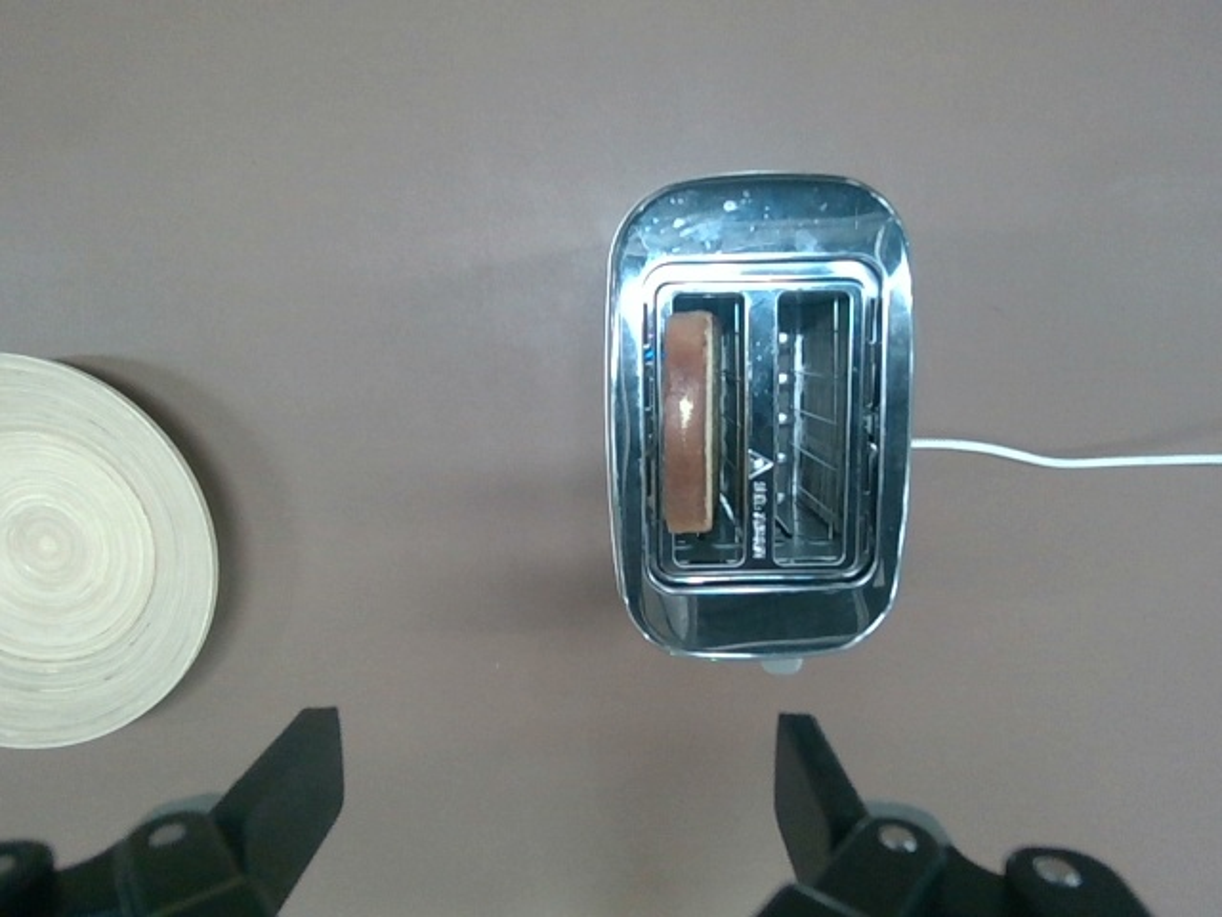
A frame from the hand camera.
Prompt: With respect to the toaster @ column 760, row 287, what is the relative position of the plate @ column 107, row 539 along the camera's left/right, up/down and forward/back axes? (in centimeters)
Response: 46.2 cm to the left, 14.5 cm down, 20.4 cm forward

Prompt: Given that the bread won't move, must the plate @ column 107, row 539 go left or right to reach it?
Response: right

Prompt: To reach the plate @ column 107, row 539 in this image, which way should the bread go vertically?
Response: down

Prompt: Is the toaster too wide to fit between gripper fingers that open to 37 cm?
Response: nope

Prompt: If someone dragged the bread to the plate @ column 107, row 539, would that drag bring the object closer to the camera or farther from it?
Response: farther

